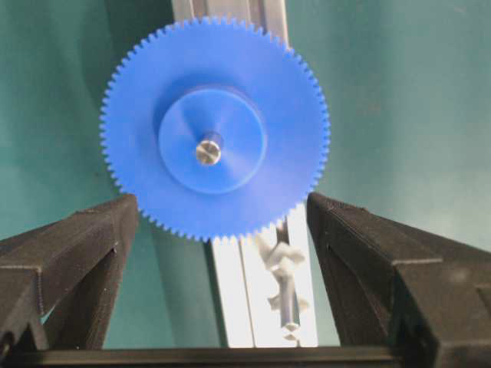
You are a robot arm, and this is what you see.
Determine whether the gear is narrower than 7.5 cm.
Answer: No.
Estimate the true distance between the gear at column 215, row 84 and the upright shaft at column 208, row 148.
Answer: 3.5 cm.
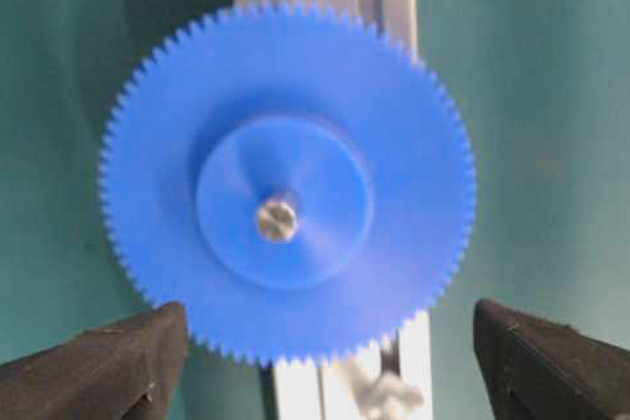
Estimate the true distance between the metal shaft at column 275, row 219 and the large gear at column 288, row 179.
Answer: 1.9 cm.
